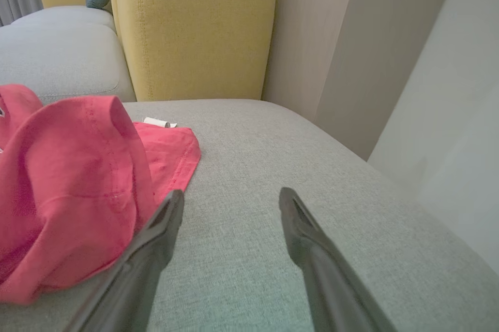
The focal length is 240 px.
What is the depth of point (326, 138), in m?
0.36
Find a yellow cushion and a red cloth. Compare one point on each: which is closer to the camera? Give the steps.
Yellow cushion: pixel (194, 29), depth ≈ 46.3 cm
Red cloth: pixel (22, 232), depth ≈ 12.4 cm
Depths: 12.4 < 46.3
Closer: red cloth
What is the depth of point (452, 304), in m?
0.17
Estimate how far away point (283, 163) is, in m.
0.28
